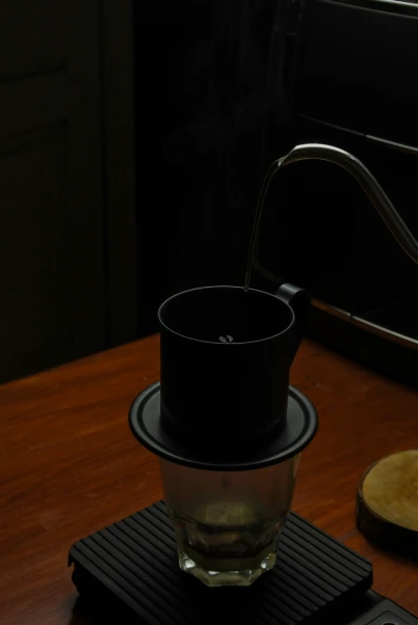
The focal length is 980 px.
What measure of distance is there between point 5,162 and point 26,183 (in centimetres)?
6

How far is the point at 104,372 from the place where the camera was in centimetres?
113

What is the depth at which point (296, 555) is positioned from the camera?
31.5 inches

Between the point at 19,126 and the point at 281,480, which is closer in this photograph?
the point at 281,480

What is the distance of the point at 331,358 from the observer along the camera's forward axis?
1179 millimetres

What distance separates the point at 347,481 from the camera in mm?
954

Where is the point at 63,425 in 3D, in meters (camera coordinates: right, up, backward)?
(-0.15, -0.12, -1.03)

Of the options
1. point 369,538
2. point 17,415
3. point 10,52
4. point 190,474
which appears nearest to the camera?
point 190,474

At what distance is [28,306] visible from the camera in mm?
1858

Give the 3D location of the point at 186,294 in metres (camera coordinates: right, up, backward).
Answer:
(-0.02, 0.01, -0.72)

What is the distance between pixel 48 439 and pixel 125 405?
100 millimetres

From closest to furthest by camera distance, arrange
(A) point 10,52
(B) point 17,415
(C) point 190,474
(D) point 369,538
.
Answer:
1. (C) point 190,474
2. (D) point 369,538
3. (B) point 17,415
4. (A) point 10,52

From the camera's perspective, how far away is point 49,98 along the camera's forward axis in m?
1.73

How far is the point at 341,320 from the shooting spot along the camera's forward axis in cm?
117

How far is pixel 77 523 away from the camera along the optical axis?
886mm

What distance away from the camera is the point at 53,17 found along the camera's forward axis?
1687 mm

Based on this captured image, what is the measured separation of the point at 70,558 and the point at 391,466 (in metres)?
0.32

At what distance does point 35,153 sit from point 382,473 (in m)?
1.06

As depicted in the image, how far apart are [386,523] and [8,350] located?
1.15m

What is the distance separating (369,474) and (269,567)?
6.8 inches

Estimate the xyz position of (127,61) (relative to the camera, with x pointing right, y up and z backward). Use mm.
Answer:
(-147, 451, -1759)

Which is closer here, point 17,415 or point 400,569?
point 400,569

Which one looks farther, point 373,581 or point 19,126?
point 19,126
